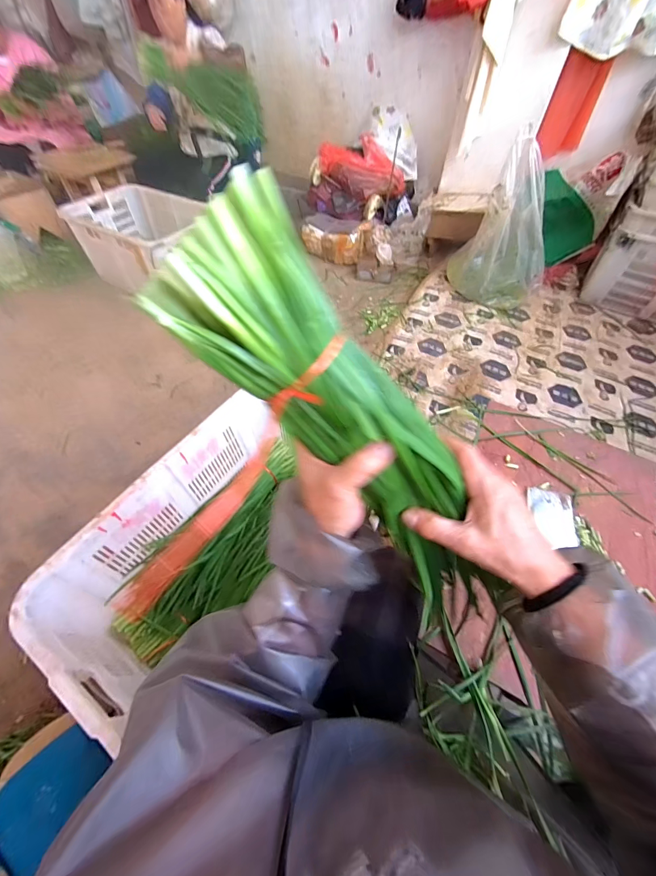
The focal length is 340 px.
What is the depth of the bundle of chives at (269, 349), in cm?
27.1
